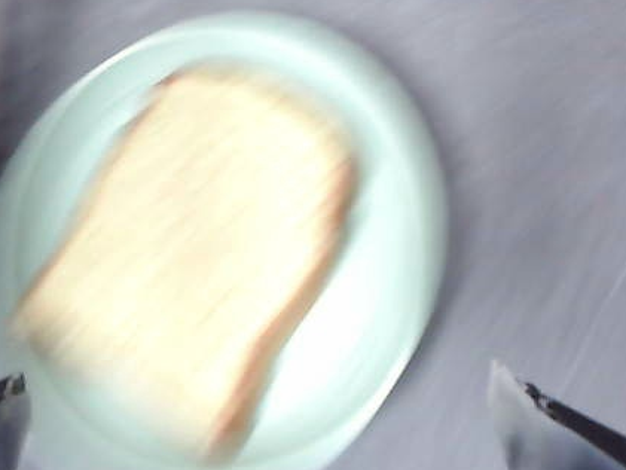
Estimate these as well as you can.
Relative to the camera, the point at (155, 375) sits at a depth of 262 mm.
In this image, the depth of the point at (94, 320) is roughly 275 mm.
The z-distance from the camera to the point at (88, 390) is 286 mm.
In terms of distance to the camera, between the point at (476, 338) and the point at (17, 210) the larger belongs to the point at (17, 210).
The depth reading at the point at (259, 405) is 259 mm.
